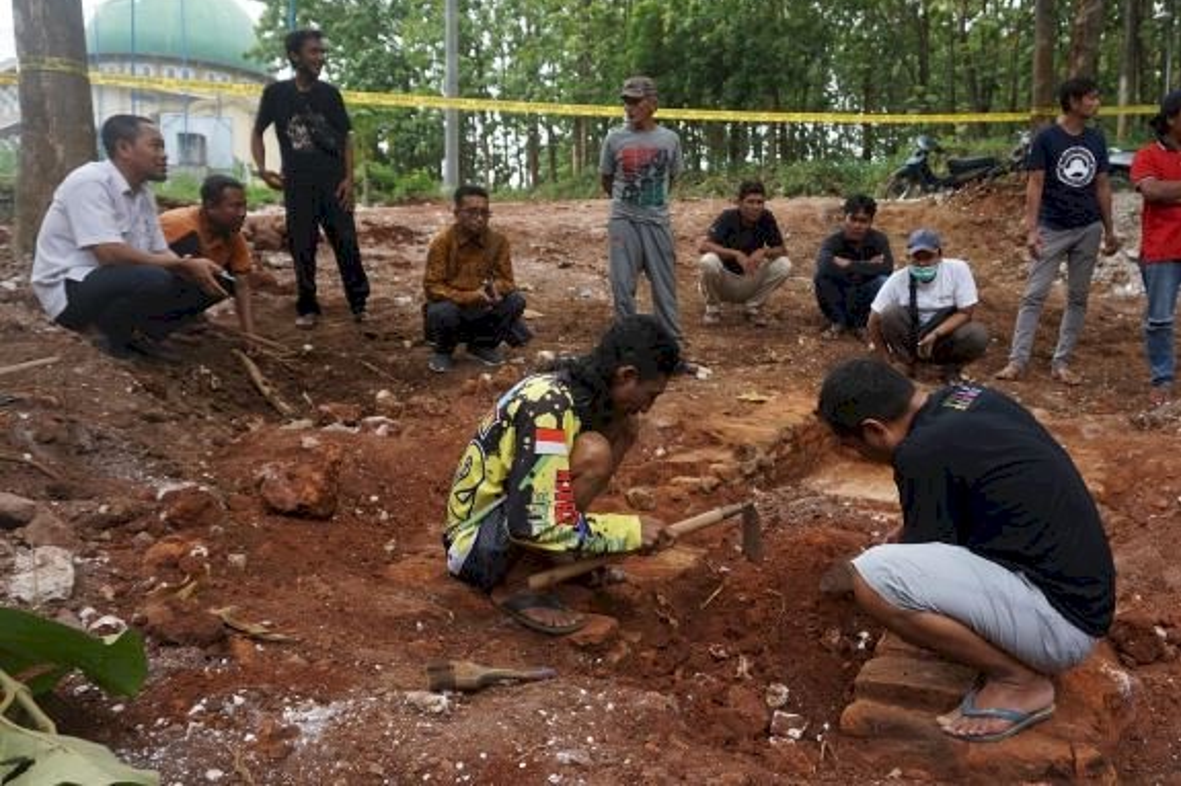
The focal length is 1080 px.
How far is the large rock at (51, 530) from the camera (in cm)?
317.6
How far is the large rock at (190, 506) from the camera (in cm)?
349.6
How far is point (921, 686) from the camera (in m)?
2.873
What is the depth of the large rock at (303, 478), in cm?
375.0
